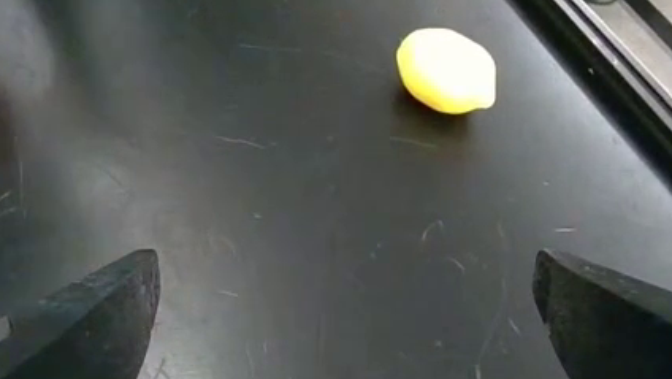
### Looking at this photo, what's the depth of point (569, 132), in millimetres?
363 millimetres

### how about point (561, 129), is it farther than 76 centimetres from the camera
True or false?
false

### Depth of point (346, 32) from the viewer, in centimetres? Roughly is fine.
39 centimetres

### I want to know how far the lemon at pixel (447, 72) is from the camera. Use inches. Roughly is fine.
13 inches

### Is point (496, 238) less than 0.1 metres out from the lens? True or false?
false

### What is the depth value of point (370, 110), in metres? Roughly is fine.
0.36 metres

